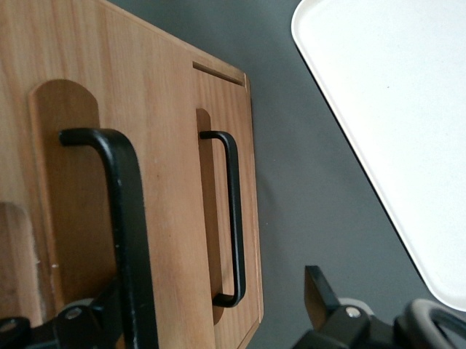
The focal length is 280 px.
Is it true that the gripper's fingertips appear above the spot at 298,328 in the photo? Yes.
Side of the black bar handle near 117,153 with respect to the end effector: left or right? The black bar handle near 117,153? left.
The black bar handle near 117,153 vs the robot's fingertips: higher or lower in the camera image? In the camera image, the black bar handle near 117,153 appears higher than the robot's fingertips.
